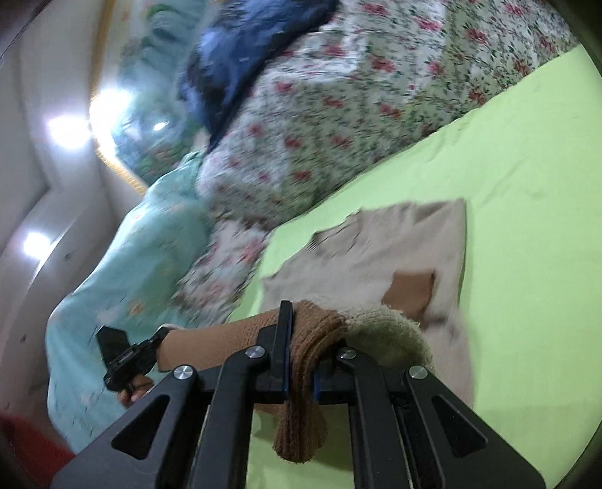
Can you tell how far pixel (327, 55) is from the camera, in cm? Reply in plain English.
In this image, the depth of pixel (327, 55) is roughly 36.3cm.

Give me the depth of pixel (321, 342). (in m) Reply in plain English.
The camera is separated from pixel (321, 342) by 0.081m.

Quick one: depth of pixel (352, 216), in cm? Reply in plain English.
From where the picture was taken, pixel (352, 216) is about 44.4cm away.

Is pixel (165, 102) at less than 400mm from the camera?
No

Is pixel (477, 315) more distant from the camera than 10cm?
Yes

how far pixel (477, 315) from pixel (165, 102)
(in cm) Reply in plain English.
As the crow flies, pixel (477, 315) to pixel (165, 102) is 120.5cm.

